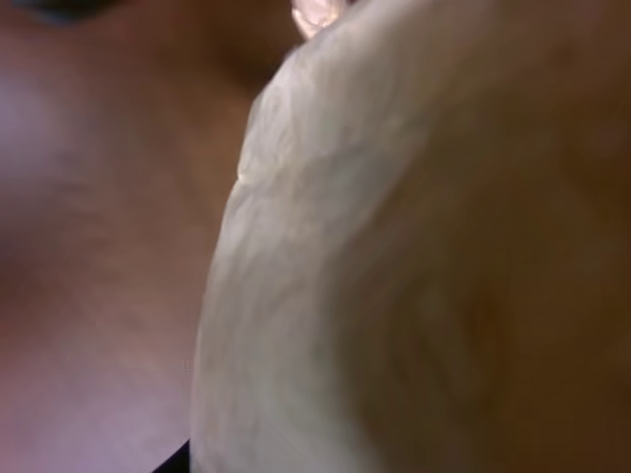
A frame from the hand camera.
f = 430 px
Input: The point at <4, 145> is how far from the camera? Give it in centimetres. Roughly is fine.
Output: 43
Input: Could you work out the distance between the point at <108, 107> and the point at <12, 384>? Give it in centimetres. Roughly is fine.
Output: 25
Input: Quick sanity check: the point at <108, 107> more than 70 cm out from the camera?
Output: no
Input: From where this photo was taken, how far away is the point at <12, 384>? Give it in centimetres. Roughly is fine.
Output: 35
